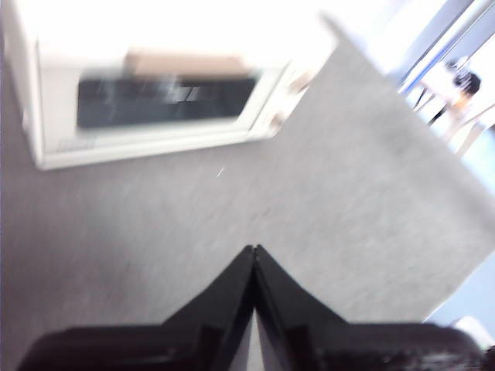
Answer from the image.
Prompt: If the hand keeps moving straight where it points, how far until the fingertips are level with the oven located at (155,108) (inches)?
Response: ~13.1 inches

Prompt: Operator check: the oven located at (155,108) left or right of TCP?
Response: left

